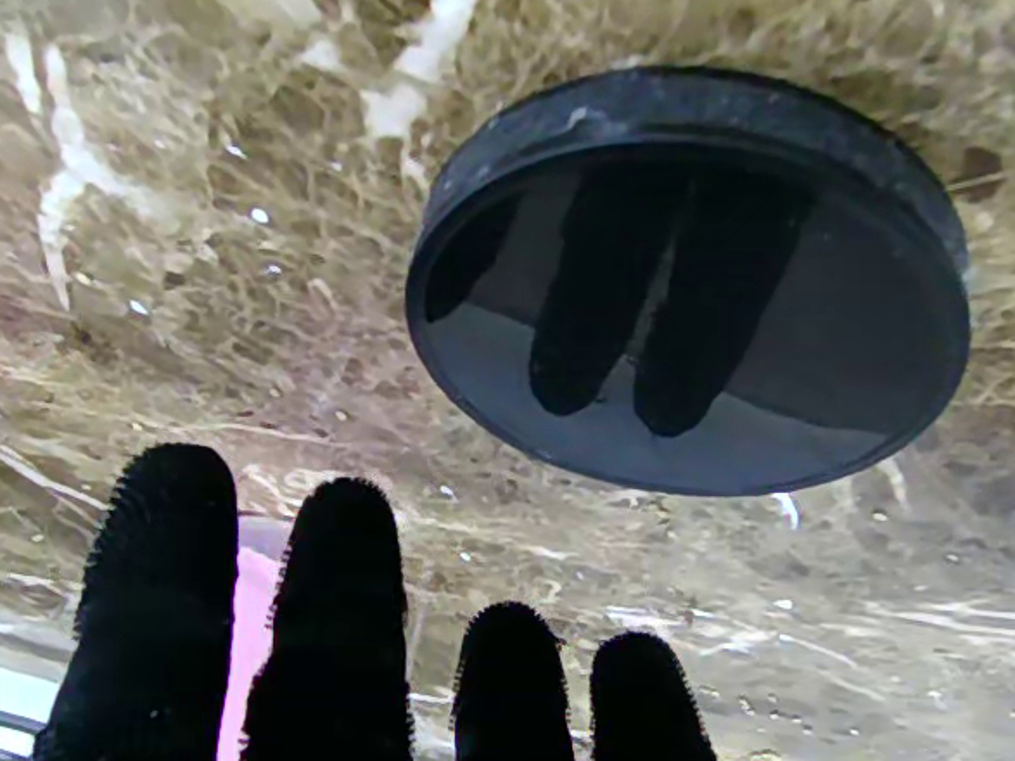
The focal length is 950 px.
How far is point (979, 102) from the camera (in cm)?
11.8
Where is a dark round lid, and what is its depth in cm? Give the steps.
Location: (685, 286)
Endpoints: (408, 281), (962, 281)
Size in the image = 962 − 408 = 554 px
True size ≈ 8.2 cm
Depth = focal length × true size / size in the image = 950 × 8.2 / 554 = 14.1 cm
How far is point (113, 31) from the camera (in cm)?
13.8
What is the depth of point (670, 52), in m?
0.122
